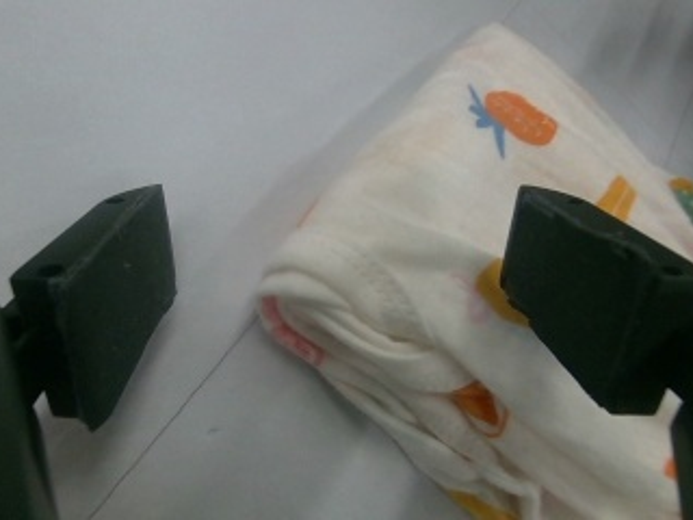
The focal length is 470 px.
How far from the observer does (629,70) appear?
0.730ft

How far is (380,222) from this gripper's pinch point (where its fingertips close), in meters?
0.013

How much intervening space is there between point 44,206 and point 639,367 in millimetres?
118

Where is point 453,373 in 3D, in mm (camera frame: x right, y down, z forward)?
(22, 24, 102)

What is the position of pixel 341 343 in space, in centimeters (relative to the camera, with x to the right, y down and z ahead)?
(-0.1, 1.8, 10.4)

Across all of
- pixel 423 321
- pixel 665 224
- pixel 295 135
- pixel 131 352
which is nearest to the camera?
pixel 131 352

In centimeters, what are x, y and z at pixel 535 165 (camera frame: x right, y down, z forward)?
(5.5, -2.8, 14.4)

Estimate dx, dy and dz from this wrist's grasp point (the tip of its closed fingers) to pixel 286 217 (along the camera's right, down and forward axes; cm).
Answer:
(-1.1, -0.7, 1.8)

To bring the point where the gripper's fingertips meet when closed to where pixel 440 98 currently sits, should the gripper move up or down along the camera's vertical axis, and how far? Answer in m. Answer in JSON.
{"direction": "up", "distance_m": 0.042}

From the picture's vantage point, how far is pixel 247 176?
125 mm

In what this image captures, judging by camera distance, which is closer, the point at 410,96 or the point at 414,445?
the point at 414,445

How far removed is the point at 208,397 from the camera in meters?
0.103

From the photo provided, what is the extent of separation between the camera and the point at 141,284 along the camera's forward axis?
0.080 meters

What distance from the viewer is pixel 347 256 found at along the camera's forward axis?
102 millimetres

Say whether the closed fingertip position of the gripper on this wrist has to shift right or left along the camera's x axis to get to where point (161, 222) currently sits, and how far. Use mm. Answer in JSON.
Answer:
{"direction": "left", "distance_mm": 31}

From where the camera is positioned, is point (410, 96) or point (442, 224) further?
point (410, 96)

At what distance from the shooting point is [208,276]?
0.111 m

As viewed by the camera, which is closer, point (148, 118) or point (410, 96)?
point (148, 118)

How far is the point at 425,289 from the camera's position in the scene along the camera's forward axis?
10.3cm

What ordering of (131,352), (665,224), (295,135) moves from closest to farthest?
(131,352), (295,135), (665,224)

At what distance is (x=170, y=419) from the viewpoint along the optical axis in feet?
0.321

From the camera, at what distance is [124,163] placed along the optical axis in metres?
0.111

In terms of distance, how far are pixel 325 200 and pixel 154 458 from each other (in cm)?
6.9

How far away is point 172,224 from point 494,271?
75 millimetres

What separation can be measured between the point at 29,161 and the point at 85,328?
0.205 ft

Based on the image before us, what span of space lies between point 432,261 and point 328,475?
55 mm

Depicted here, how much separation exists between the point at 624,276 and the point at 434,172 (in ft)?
0.194
